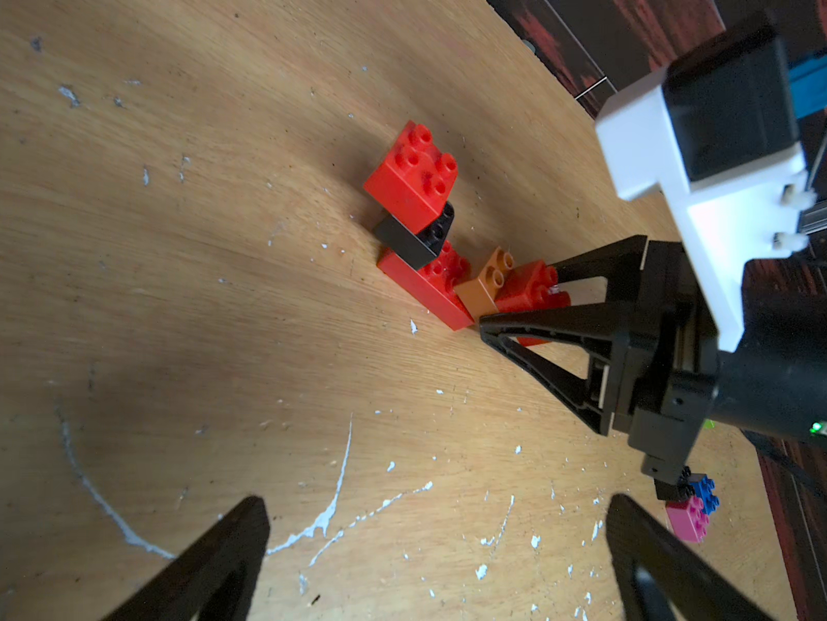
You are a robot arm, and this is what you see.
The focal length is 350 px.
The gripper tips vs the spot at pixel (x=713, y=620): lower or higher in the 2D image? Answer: Higher.
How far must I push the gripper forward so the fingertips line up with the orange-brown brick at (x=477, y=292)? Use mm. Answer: Around 114 millimeters.
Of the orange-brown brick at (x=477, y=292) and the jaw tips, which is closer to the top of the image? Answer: The orange-brown brick at (x=477, y=292).
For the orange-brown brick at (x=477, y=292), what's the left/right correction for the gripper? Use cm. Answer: 3 centimeters right.
